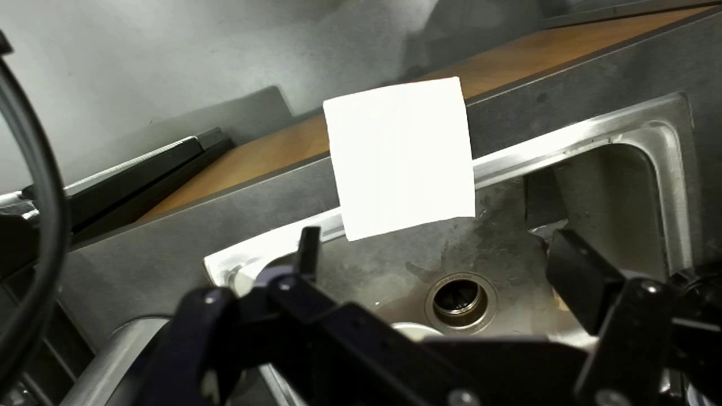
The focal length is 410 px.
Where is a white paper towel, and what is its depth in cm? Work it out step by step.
Pixel: (397, 124)
Endpoints: (389, 86), (415, 225)
Size in the image = √((415 − 389)² + (225 − 86)²) = 141 px
Real size ≈ 15.0 cm
Depth = focal length × real size / size in the image = 410 × 15.0 / 141 = 43.6 cm
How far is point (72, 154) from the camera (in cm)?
125.0
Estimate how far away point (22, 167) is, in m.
1.261
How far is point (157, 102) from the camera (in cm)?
120.9
